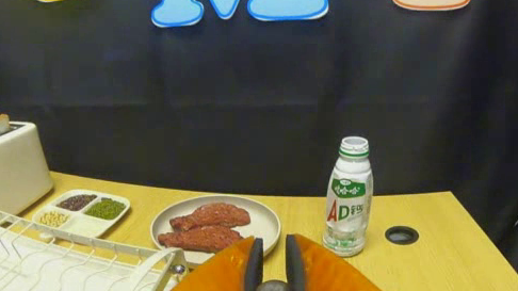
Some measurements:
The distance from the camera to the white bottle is 397 mm.
